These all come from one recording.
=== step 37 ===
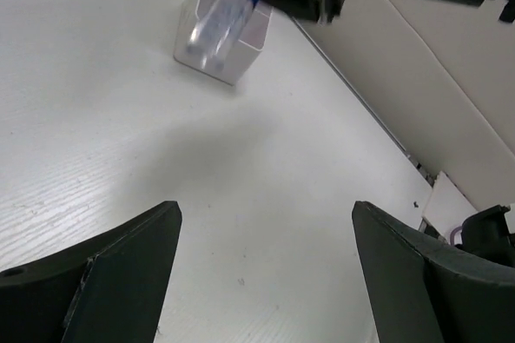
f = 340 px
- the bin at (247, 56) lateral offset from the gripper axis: 3.3 centimeters left
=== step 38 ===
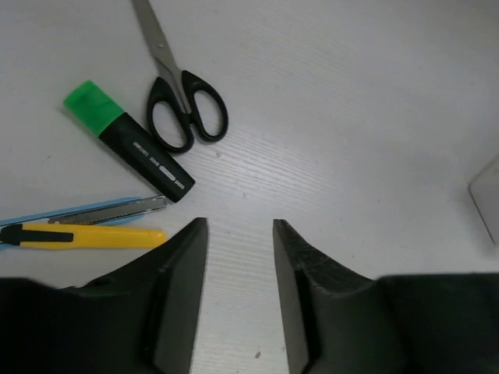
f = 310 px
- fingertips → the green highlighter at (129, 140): 11.7 centimeters
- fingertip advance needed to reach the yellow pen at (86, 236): 2.3 centimeters
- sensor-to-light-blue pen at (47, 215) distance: 20.6 centimeters
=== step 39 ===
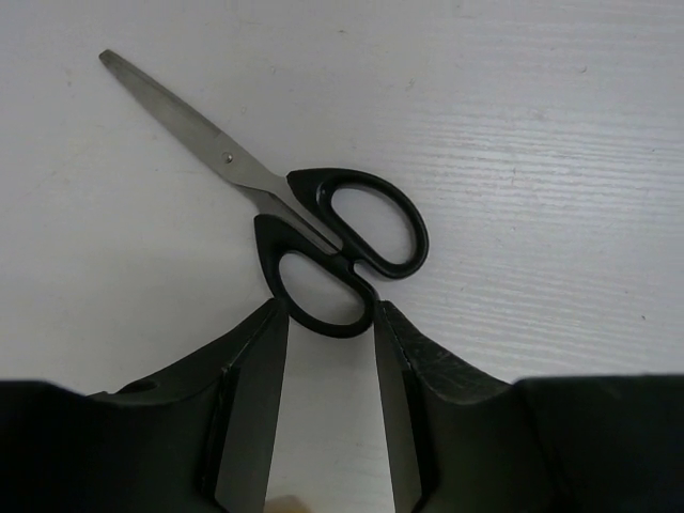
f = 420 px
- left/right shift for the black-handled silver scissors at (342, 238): 0.5 centimeters right
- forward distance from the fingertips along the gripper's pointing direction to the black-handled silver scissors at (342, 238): 2.7 centimeters
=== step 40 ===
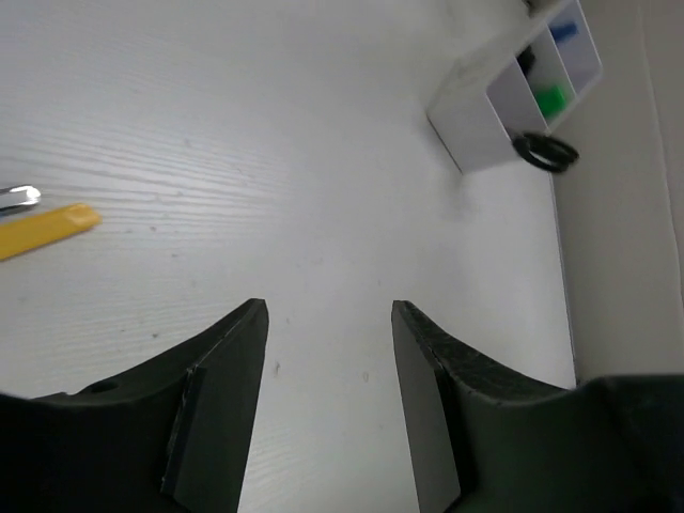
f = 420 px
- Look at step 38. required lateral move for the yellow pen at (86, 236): Left
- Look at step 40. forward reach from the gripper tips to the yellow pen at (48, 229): 6.2 centimeters
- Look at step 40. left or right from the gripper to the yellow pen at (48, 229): Left
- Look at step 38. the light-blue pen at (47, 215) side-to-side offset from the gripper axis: 13.4 centimeters left
